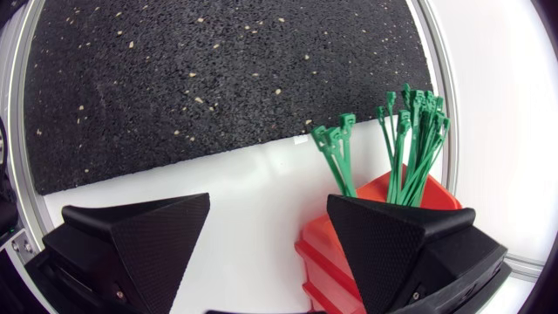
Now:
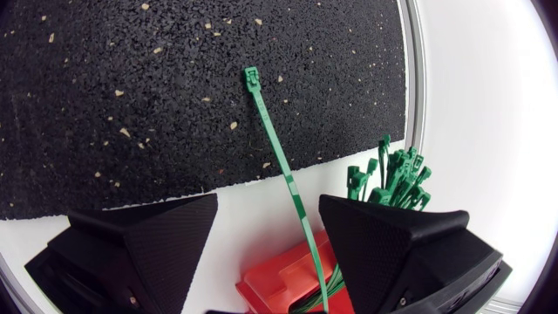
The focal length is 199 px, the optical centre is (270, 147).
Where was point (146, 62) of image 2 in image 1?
[210, 54]
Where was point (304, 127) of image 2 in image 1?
[334, 92]
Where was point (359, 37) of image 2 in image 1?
[366, 19]
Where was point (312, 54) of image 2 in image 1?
[328, 37]
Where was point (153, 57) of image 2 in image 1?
[213, 50]
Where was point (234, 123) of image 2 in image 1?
[278, 90]
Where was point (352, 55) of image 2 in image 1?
[363, 33]
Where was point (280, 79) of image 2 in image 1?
[307, 57]
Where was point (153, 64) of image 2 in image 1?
[215, 55]
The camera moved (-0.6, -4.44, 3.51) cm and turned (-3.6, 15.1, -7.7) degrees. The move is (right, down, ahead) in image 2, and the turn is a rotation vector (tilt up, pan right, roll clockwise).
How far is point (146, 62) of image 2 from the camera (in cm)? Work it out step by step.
Same point in image 1: (210, 54)
Lens distortion: too large to triangulate
Depth by eye: about 8.1 cm
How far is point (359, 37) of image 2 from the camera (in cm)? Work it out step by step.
Same point in image 1: (366, 19)
Lens distortion: too large to triangulate
Depth by eye: about 18.1 cm
